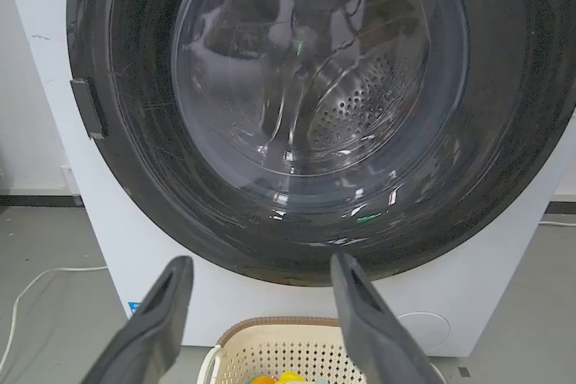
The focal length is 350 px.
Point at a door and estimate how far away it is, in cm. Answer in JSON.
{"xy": [139, 154], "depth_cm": 39.3}
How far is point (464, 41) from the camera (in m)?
0.337
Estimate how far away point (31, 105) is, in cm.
97.4
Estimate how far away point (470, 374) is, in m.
0.614
